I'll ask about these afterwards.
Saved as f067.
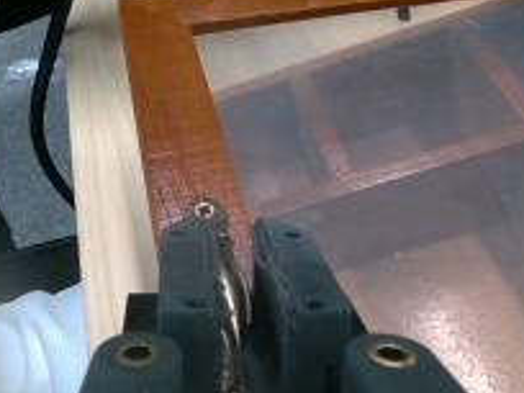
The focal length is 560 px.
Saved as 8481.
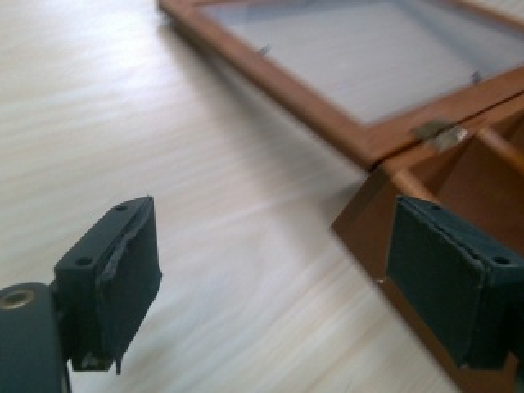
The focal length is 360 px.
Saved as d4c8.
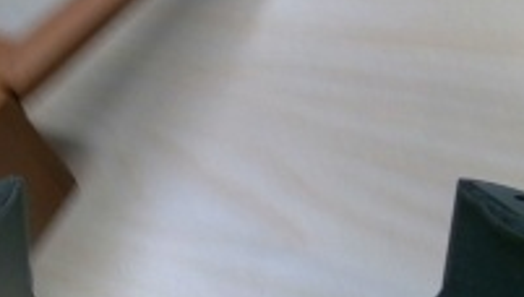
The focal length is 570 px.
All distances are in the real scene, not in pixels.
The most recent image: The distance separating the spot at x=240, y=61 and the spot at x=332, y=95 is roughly 4 centimeters.
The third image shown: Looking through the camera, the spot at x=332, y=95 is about 20 centimeters away.
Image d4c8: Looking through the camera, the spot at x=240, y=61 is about 21 centimeters away.
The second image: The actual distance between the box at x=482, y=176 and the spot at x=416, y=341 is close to 8 centimeters.
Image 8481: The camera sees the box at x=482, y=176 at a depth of 17 centimeters.
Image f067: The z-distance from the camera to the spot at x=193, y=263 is 9 centimeters.
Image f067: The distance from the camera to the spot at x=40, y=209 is 124 centimeters.
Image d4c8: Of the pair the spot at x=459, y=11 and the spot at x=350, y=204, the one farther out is the spot at x=459, y=11.
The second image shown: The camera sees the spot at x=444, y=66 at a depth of 31 centimeters.
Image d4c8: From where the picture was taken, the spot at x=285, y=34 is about 22 centimeters away.
